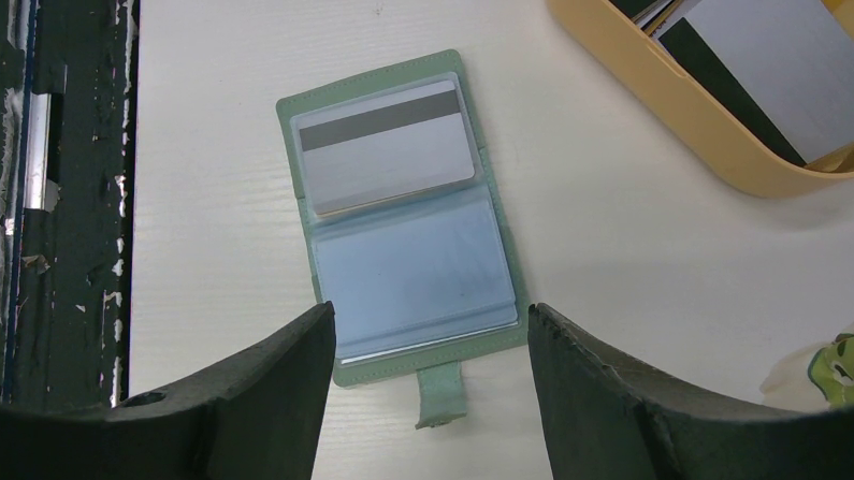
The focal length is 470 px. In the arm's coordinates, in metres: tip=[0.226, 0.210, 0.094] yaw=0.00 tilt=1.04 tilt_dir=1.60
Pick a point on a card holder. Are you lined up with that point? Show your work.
Card holder: at (416, 273)
Where the gripper would land if lowered straight down: (439, 318)
Gap right in the picture ≈ -0.012 m
Gap up in the picture ≈ 0.022 m
Picture right, in the arm's axes = (cos(yaw), sin(yaw)) = (cos(0.00), sin(0.00)) = (1.000, 0.000)
Picture up, in the arm's axes = (-sin(yaw), cos(yaw)) = (0.000, 1.000)
Move = gap right * picture right + gap up * picture up = -0.012 * (1.000, 0.000) + 0.022 * (0.000, 1.000) = (-0.012, 0.022) m
New position = tip + move = (0.226, 0.210) + (-0.012, 0.022) = (0.214, 0.232) m
Distance to move = sqrt((-0.012)^2 + 0.022^2) = 0.025 m
Lined up (within 0.02 m)? 0.025 >= 0.02, so no
